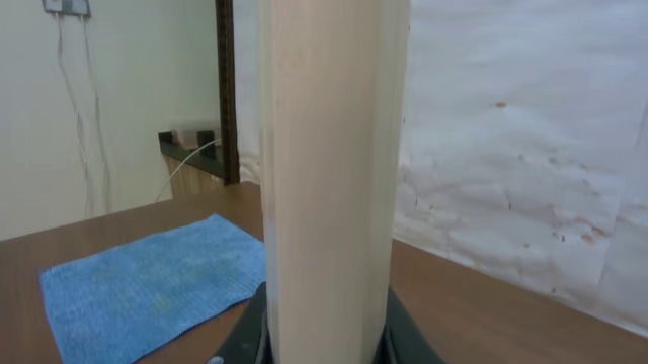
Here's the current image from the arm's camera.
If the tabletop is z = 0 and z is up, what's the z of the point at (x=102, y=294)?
Roughly 0.0 centimeters
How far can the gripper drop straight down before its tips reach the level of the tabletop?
Roughly 22.6 centimeters
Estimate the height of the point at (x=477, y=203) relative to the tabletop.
Roughly 10.4 centimeters
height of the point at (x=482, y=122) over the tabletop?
Roughly 22.2 centimeters
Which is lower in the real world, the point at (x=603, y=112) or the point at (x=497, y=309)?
The point at (x=497, y=309)
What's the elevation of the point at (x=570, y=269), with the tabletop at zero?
Roughly 4.9 centimeters
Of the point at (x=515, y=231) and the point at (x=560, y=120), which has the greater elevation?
The point at (x=560, y=120)
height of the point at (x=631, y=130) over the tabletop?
Roughly 22.7 centimeters
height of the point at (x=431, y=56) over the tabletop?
Roughly 31.5 centimeters
